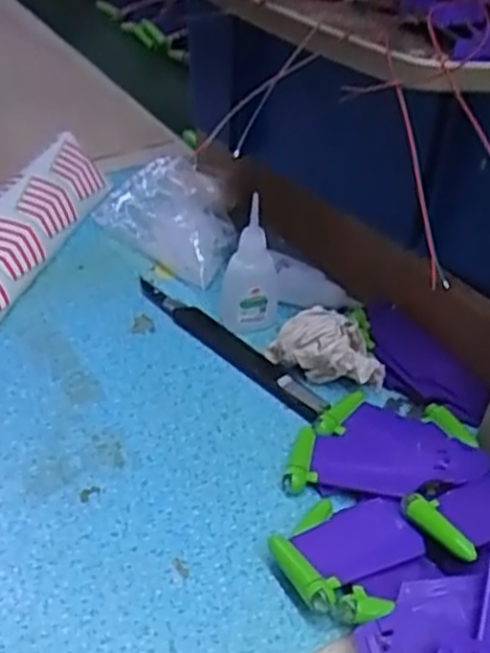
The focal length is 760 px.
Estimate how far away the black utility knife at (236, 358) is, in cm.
46.5
